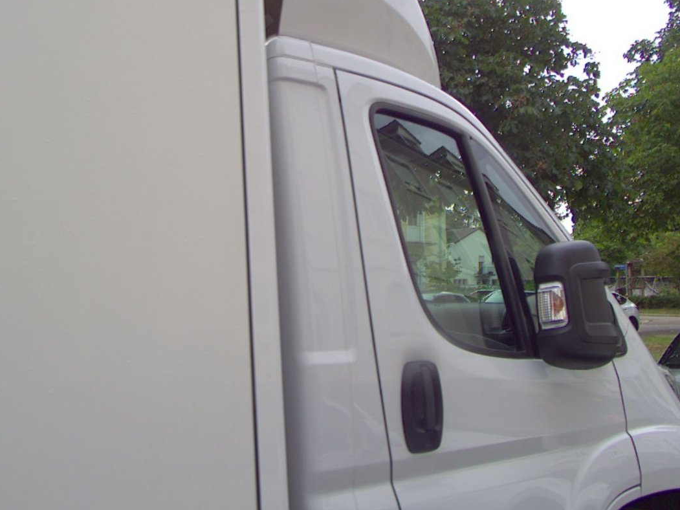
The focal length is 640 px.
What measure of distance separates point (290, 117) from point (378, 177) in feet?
1.23

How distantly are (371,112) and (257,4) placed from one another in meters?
0.39

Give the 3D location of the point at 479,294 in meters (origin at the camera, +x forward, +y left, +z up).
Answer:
(1.98, -0.41, -0.11)

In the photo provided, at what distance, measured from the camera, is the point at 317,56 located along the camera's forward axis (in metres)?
1.60

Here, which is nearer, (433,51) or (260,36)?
(260,36)

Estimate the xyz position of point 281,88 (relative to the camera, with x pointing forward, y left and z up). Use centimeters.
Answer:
(140, 13, 35)

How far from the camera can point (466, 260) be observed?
6.17 feet

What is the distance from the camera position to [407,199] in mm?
1678

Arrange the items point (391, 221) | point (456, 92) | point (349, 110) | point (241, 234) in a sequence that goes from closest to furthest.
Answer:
point (241, 234)
point (349, 110)
point (391, 221)
point (456, 92)

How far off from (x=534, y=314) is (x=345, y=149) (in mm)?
750

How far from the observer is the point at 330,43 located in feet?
5.75

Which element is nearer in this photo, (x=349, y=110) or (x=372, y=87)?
(x=349, y=110)

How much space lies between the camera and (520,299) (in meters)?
1.88

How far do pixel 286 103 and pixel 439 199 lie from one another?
53 centimetres

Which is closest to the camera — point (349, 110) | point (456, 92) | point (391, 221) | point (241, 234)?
point (241, 234)

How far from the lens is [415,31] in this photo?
208 cm

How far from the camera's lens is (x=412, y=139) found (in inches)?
71.3

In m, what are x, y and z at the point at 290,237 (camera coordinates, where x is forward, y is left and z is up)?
(1.41, 0.11, 0.04)

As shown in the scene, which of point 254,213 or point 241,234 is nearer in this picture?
point 241,234

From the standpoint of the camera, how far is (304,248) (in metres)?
1.58

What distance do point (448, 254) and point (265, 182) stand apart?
0.54 m

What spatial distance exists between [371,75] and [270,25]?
1.09 ft

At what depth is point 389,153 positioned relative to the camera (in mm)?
1789
